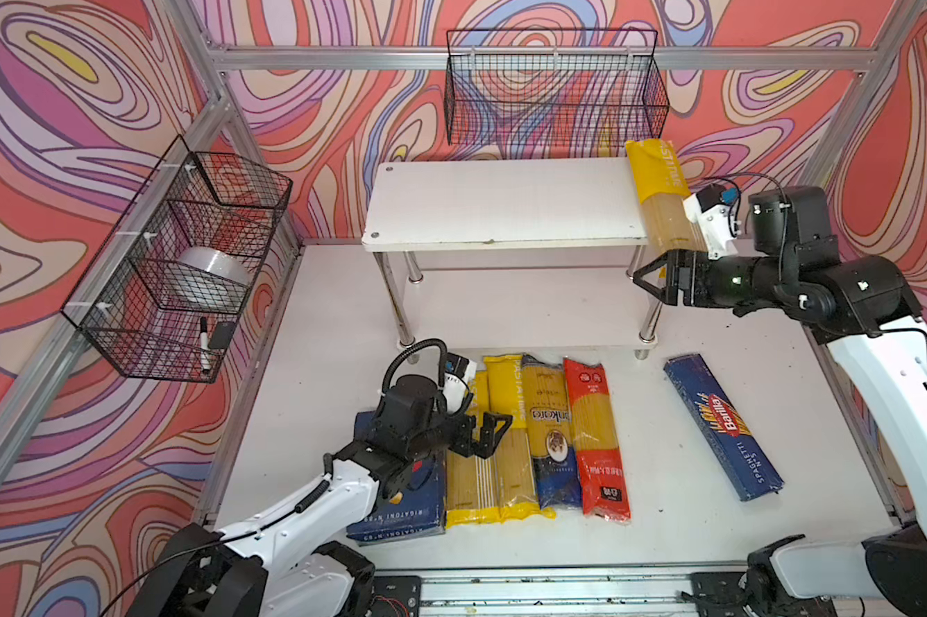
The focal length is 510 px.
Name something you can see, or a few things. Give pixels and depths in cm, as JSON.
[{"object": "blue Ankara spaghetti bag", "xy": [553, 417], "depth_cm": 91.3}, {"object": "silver tape roll", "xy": [211, 265], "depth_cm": 74.8}, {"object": "white two-tier shelf", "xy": [574, 204], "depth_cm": 80.2}, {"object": "blue Barilla rigatoni box", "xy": [418, 507], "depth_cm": 77.3}]
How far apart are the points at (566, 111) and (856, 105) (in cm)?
56.2
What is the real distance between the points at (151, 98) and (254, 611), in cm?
75.8
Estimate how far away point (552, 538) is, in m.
0.817
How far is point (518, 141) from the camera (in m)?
1.095
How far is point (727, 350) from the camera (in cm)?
105.2
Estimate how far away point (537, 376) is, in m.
0.963
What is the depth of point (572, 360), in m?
1.000
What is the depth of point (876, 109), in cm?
96.2
